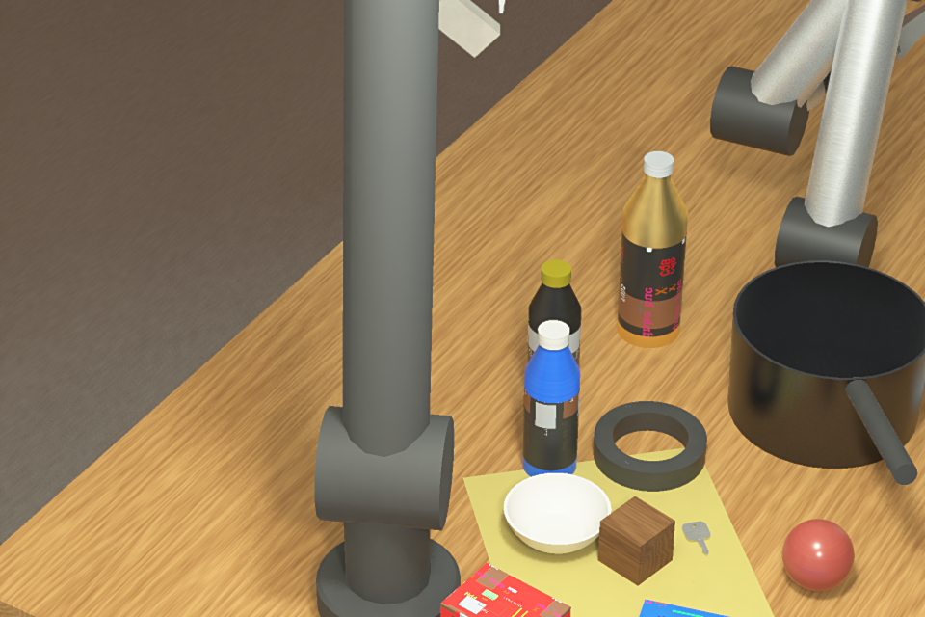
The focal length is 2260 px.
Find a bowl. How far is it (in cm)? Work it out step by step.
Location: (556, 512)
Endpoints: (505, 513), (610, 513)
Apparent size = 610 − 505 = 105 px
True size ≈ 10.0 cm
Distance from the camera = focal length × true size ÷ apparent size = 2260 × 10.0 ÷ 105 = 215.2 cm
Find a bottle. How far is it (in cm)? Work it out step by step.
Location: (652, 257)
Endpoints: (621, 247), (684, 251)
Apparent size = √((684 − 621)² + (251 − 247)²) = 63 px
True size ≈ 6.5 cm
Distance from the camera = focal length × true size ÷ apparent size = 2260 × 6.5 ÷ 63 = 233.2 cm
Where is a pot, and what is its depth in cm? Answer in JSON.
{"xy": [829, 340], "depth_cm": 239.4}
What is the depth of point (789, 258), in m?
2.391
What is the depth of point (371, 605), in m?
2.043
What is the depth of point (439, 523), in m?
1.967
